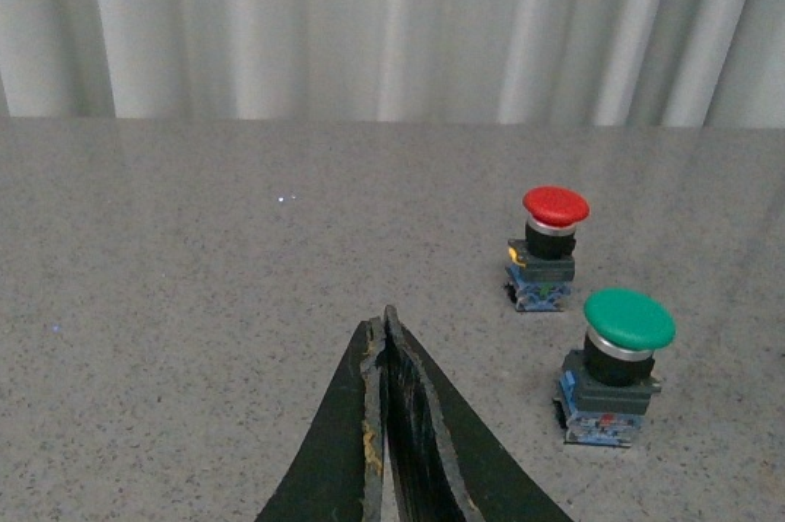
What's the red cap's width in millimetres? Answer in JSON.
=> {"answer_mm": 37}
In this image, which is closer: the red cap or the green button? Answer in JSON.
=> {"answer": "green button"}
